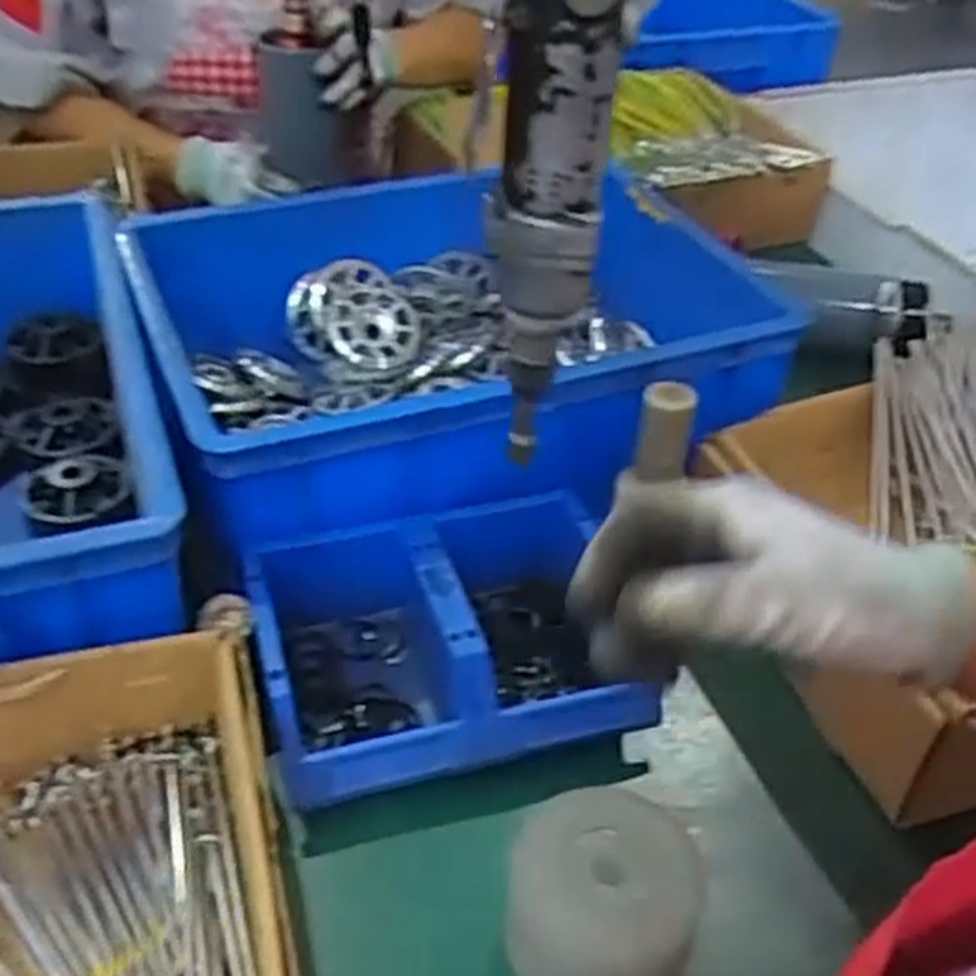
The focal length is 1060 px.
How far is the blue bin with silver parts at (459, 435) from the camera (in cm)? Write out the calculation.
Opposite edges: (160, 379), (802, 314)
Actual span ≈ 46.6 cm
Span in pixels = sqrt((802 - 160)^2 + (379 - 314)^2) = 645 px
Depth = focal length * actual span / span in pixels = 1060 * 46.6 / 645 = 76.6 cm
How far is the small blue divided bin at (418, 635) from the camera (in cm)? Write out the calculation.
Opposite edges: (280, 780), (652, 685)
Actual span ≈ 22.6 cm
Span in pixels = sqrt((652 - 280)^2 + (780 - 685)^2) = 384 px
Depth = focal length * actual span / span in pixels = 1060 * 22.6 / 384 = 62.4 cm
